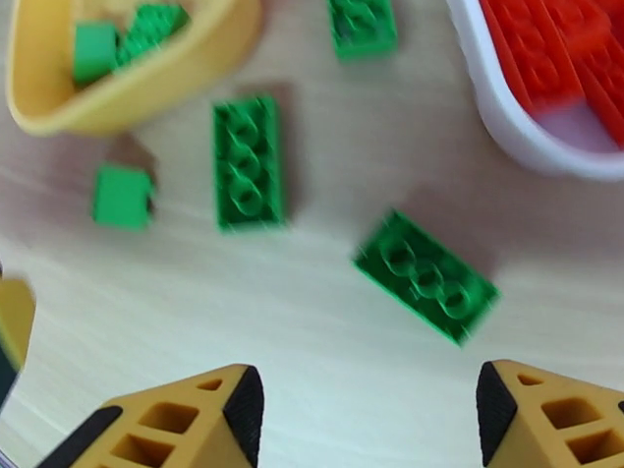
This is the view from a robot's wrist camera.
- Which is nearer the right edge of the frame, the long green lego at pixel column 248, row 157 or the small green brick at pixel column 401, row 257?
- the small green brick
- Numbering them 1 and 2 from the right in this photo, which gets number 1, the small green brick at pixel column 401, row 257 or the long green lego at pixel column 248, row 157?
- the small green brick
